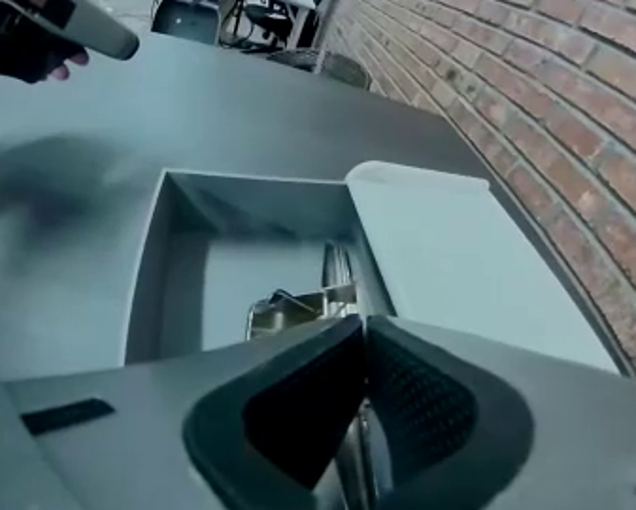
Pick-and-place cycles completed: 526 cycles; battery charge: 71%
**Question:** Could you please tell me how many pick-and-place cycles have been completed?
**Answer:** 526 cycles

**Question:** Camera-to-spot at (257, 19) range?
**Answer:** 1803 mm

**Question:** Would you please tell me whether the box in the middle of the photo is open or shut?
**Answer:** Open

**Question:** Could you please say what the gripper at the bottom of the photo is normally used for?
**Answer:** It is used for grasping and moving objects.

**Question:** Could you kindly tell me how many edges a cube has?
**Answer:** 12 edges

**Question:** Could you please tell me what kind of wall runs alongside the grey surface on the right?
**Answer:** A brick wall

